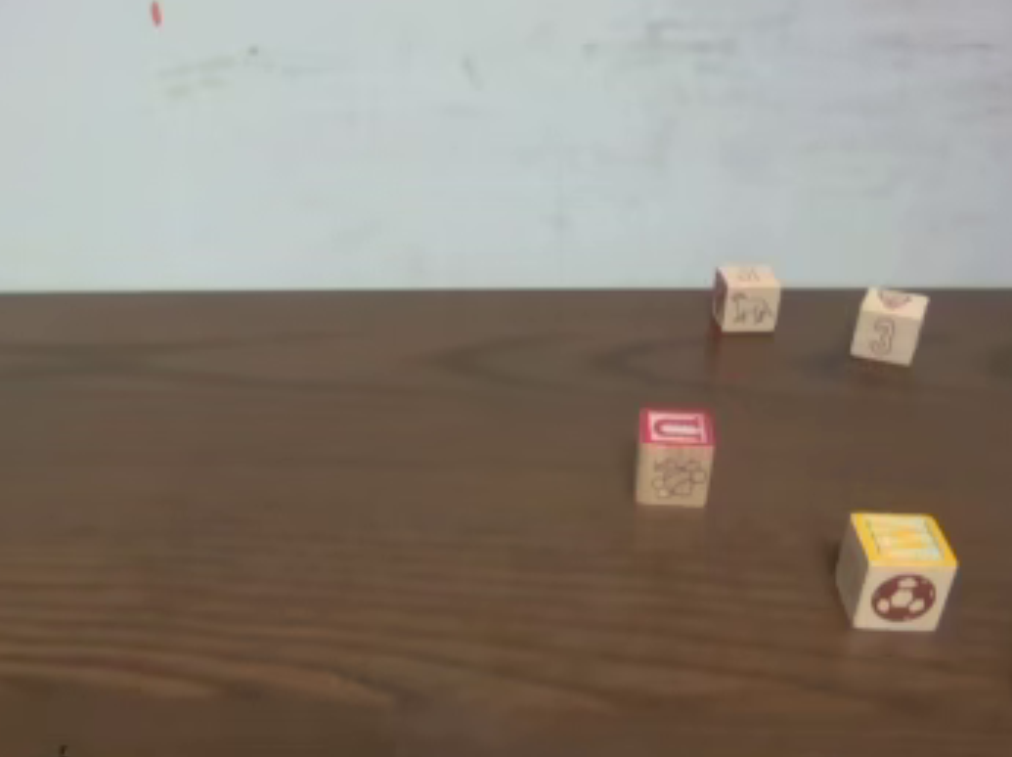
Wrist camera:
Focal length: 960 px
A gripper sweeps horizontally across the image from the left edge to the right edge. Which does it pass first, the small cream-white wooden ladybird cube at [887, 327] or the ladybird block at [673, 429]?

The ladybird block

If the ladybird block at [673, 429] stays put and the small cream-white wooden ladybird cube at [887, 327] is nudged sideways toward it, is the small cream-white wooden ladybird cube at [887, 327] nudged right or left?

Left

